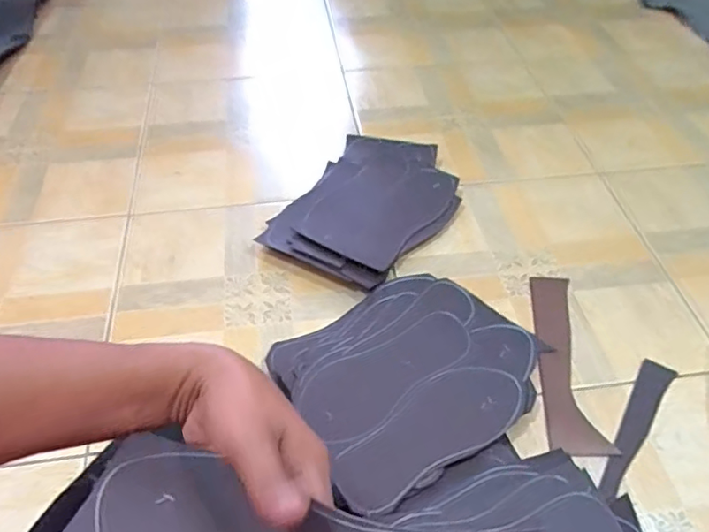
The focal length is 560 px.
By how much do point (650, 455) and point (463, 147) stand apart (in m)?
0.577

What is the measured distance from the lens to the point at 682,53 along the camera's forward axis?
1.227 meters

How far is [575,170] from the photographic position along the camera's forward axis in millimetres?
977

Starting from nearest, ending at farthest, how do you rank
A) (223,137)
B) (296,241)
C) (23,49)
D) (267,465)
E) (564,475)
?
(267,465) < (564,475) < (296,241) < (223,137) < (23,49)

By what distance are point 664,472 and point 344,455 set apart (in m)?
0.364

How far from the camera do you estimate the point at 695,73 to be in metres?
1.167

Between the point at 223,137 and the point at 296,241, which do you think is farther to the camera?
the point at 223,137

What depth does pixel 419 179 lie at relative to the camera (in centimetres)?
91.7

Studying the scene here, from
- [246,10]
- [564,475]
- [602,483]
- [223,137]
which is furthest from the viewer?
[246,10]

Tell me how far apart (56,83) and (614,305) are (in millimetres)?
1161

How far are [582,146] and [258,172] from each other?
1.926 feet

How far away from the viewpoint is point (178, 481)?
33.8cm

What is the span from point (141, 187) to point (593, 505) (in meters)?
0.811

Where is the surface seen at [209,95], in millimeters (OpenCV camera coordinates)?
(-291, -341, 1115)

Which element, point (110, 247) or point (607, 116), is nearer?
point (110, 247)

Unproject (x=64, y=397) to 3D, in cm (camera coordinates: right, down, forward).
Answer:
(-17.6, 8.0, 33.9)

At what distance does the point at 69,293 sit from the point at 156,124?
16.37 inches

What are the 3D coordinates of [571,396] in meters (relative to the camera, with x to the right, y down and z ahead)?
(0.269, 0.162, 0.690)

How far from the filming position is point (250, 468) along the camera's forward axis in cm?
30.6

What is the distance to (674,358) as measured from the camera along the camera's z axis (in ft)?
2.382

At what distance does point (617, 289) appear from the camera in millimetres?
801

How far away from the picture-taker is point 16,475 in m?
0.623

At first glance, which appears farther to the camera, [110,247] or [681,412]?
[110,247]
